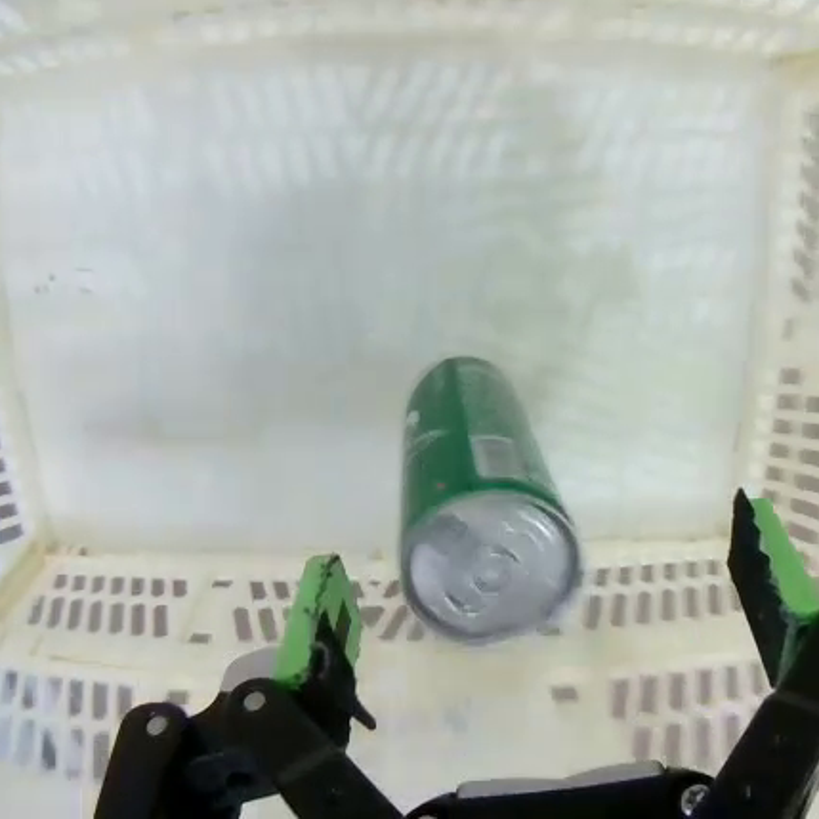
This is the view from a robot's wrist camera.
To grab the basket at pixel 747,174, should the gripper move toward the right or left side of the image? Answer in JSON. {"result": "right"}
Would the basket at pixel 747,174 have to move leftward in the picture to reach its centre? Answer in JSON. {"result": "yes"}
